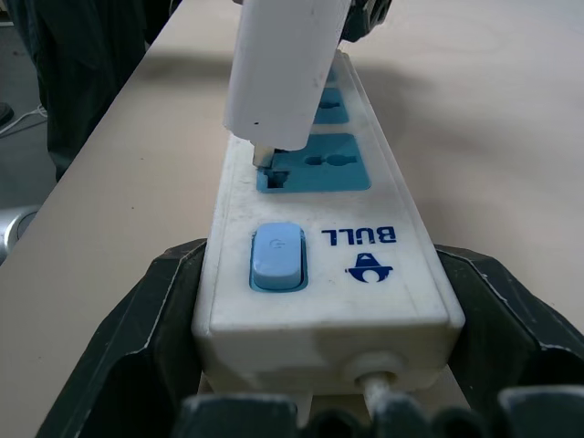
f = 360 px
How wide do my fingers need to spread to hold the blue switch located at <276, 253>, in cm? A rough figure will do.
1 cm
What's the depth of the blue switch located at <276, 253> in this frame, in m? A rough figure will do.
0.08 m
